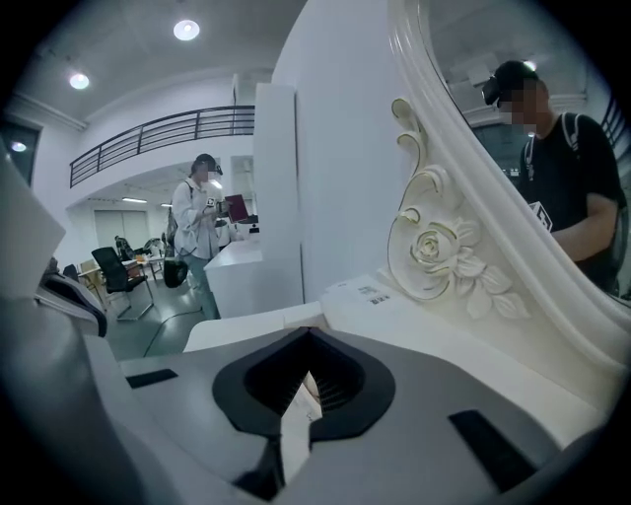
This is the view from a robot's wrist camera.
<question>What's the z-distance of point 418,345 from the camera? Reply in plain English.</question>
<answer>Approximately 13.3 cm.</answer>
<question>Distance of point 259,331 from the lens? Reply in plain English.</question>
<answer>Depth: 29.0 cm.</answer>
<question>Please give distance of point 242,243 from point 326,122. Reply in plain English.</question>
<answer>I'd say 135.9 cm.</answer>
